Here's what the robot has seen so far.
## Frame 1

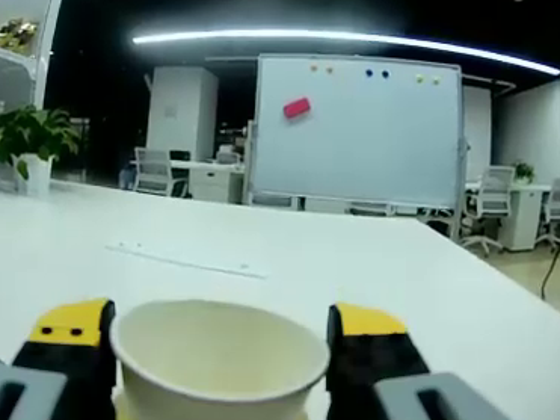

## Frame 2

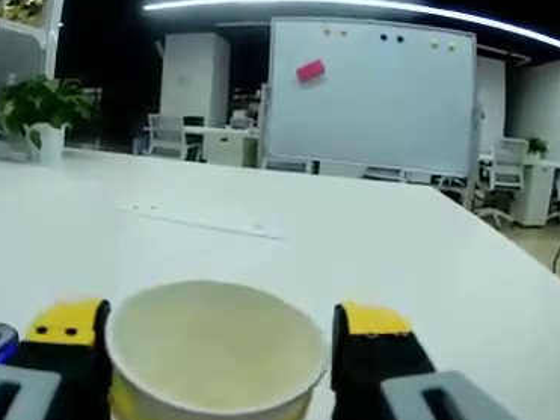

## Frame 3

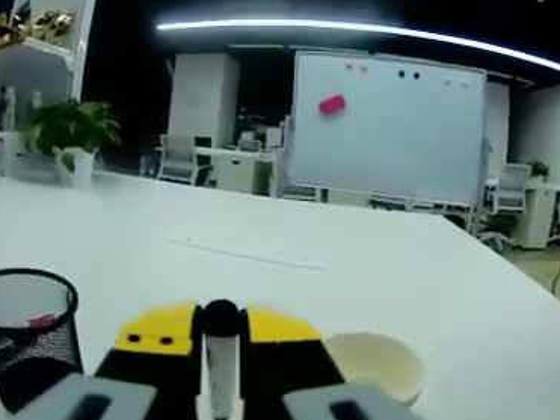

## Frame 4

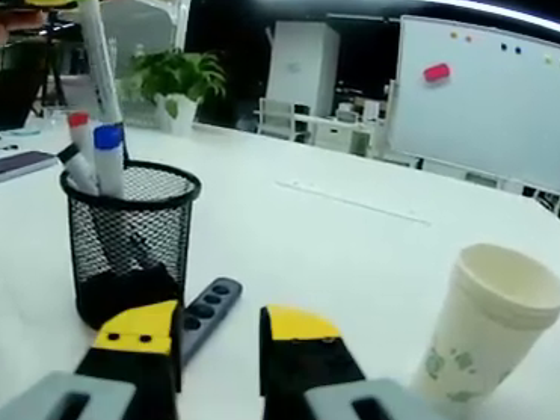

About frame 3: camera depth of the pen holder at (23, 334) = 13.1 cm
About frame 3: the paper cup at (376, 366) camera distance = 19.1 cm
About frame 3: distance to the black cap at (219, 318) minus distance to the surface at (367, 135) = -119.2 cm
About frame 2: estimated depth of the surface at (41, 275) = 27.4 cm
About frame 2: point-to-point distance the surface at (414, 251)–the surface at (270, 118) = 96.9 cm
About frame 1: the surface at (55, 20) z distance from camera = 100.1 cm
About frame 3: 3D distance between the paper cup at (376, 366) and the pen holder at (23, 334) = 21.9 cm
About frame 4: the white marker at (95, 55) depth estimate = 15.2 cm
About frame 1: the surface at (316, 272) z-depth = 54.0 cm
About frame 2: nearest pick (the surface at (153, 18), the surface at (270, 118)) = The surface at (270, 118)
